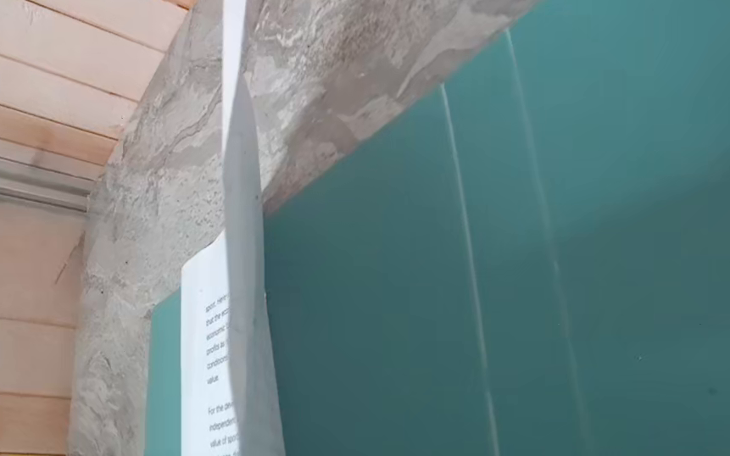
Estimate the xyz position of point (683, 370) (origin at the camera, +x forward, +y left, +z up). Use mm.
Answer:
(106, -50, -23)

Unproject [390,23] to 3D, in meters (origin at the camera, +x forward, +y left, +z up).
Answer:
(0.190, -0.005, 0.060)

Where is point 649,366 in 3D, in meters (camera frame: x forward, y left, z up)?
(0.110, -0.047, -0.023)

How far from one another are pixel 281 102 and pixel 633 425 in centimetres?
17.3

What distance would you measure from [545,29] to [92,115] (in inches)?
18.83

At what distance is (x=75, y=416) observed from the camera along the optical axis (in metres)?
0.448

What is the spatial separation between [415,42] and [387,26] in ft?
0.054

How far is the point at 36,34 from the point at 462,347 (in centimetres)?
43.2

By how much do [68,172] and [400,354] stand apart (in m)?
0.553

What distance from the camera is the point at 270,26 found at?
10.36 inches

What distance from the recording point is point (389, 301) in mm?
163

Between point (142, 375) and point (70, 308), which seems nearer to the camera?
point (142, 375)

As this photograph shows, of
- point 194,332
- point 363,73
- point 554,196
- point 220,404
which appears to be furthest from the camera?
point 194,332

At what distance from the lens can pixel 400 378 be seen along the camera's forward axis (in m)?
0.155

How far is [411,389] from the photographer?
0.150 metres

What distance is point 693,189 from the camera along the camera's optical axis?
11.1 cm

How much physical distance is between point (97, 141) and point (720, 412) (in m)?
0.561

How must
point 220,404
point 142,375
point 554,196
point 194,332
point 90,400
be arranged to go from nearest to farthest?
point 554,196 → point 220,404 → point 194,332 → point 142,375 → point 90,400

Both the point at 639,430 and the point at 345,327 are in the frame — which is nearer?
the point at 639,430

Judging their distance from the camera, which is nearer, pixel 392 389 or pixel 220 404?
pixel 392 389

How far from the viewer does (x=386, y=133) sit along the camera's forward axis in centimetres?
17.6

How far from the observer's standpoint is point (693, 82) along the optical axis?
0.115 meters

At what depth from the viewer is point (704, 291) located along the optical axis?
0.107m
